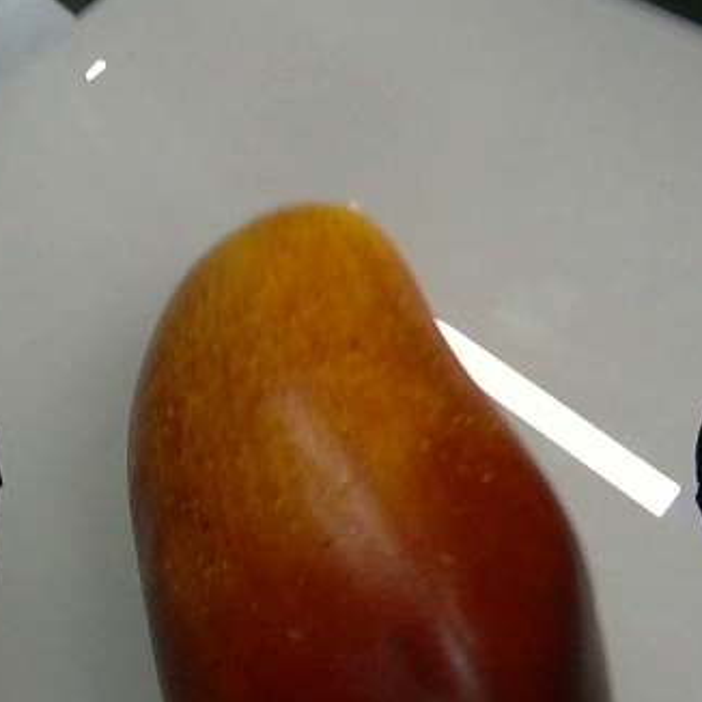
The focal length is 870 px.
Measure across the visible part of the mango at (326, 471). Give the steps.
Actual span ≈ 5.9 cm
Endpoints: (130, 471), (537, 471)
Span in pixels = 537 - 130 = 407 px
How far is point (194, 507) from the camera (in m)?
0.117
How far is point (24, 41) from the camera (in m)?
0.316
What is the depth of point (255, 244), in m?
0.145
